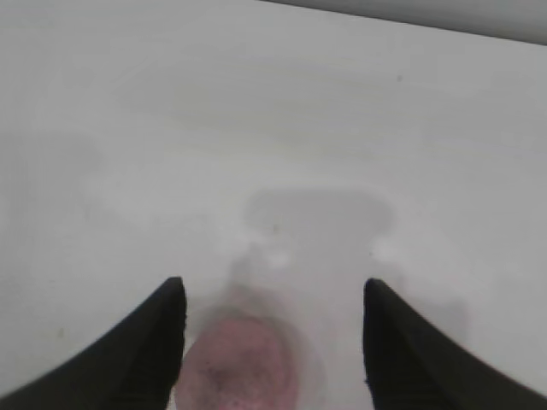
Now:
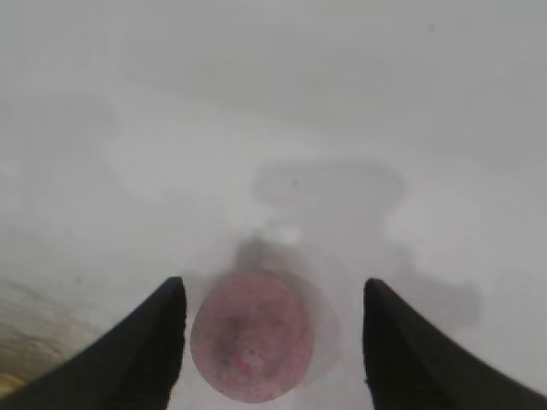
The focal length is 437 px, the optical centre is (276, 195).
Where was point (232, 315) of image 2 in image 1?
[216, 366]
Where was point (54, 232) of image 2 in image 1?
[36, 285]
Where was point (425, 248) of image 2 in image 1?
[403, 289]
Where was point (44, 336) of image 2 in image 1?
out of view
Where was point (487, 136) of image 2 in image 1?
[456, 178]
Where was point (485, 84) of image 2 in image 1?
[452, 129]
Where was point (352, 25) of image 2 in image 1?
[324, 76]
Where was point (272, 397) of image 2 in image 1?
out of view
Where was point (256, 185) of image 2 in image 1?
[238, 232]
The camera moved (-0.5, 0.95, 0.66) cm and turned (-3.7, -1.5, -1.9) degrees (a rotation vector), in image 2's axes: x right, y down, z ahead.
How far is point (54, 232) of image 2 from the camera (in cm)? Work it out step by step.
Same point in image 1: (36, 285)
Lens distortion: small
Corrected for the turn = (36, 285) rotated by (3.7, 1.5, 1.9) degrees = (51, 247)
Disparity in y = 247 − 232 = 15 px
Pixels from centre = 247 − 195 = 52 px
Depth = (focal length × move down − pixels from centre × move ahead) ÷ disparity = (437 × 0.95 − 52 × 0.66) ÷ 15 = (415.15 − 34.32) ÷ 15 = 380.83 ÷ 15 = 25.4 cm
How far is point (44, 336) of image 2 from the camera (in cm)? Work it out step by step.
Same point in image 1: out of view, so can't triangulate
Estimated depth ≈ 25.3 cm
